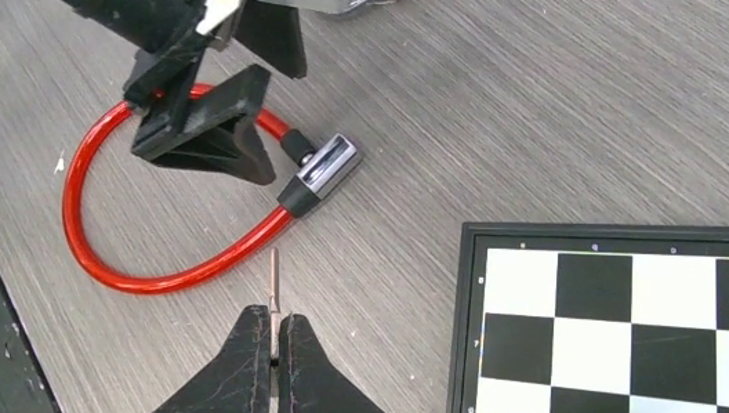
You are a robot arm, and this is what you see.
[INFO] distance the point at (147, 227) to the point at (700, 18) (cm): 38
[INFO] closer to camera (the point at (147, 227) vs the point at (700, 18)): point at (700, 18)
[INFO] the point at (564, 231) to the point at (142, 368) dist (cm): 29
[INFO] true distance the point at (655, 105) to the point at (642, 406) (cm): 17
